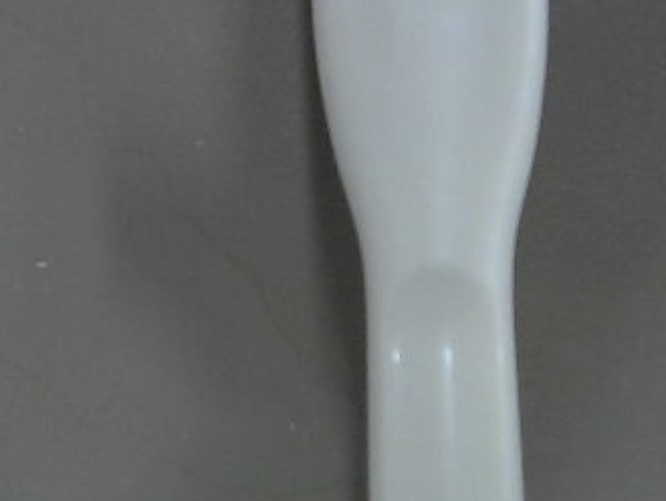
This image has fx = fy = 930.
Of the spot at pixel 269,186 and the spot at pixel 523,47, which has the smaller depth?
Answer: The spot at pixel 523,47
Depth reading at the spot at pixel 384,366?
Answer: 6.5 inches
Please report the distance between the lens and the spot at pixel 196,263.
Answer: 8.7 inches
